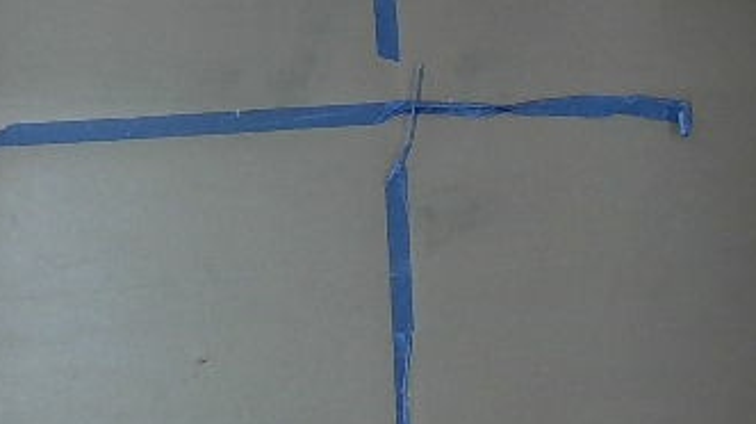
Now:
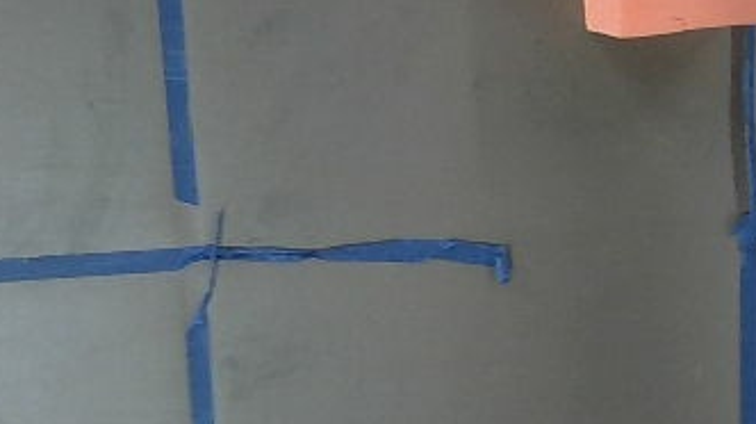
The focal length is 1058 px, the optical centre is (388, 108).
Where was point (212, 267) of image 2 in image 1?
[412, 121]
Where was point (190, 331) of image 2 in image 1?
[389, 183]
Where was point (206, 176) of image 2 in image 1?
[406, 34]
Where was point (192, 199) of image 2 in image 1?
[394, 56]
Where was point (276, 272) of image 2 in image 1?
[470, 126]
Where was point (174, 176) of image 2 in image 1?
[377, 34]
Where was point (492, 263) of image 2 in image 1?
[675, 118]
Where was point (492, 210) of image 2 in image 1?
[674, 68]
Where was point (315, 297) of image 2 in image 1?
[506, 150]
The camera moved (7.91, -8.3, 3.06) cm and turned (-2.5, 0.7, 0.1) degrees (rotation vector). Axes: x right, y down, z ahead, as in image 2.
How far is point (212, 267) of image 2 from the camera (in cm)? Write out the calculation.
Same point in image 1: (412, 121)
Lens distortion: small
Corrected for the turn = (412, 121) rotated by (2.5, -0.7, -0.1) degrees = (399, 75)
Parallax in y = 75 − 267 = -192 px
Pixels from centre = 75 − 108 = -33 px
Depth = (focal length × move down − pixels from centre × move ahead) ÷ parallax = (1058 × (-8.3) − (-33) × 3.06) ÷ (-192) = (-8781.4 − (-100.98)) ÷ (-192) = -8680.42 ÷ (-192) = 45.2 cm
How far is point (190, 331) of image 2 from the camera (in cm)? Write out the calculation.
Same point in image 1: (389, 183)
Lens distortion: small
Corrected for the turn = (389, 183) rotated by (2.5, -0.7, -0.1) degrees = (376, 137)
Parallax in y = 137 − 331 = -194 px
Pixels from centre = 137 − 108 = 29 px
Depth = (focal length × move down − pixels from centre × move ahead) ÷ parallax = (1058 × (-8.3) − 29 × 3.06) ÷ (-194) = (-8781.4 − 88.74) ÷ (-194) = -8870.14 ÷ (-194) = 45.7 cm
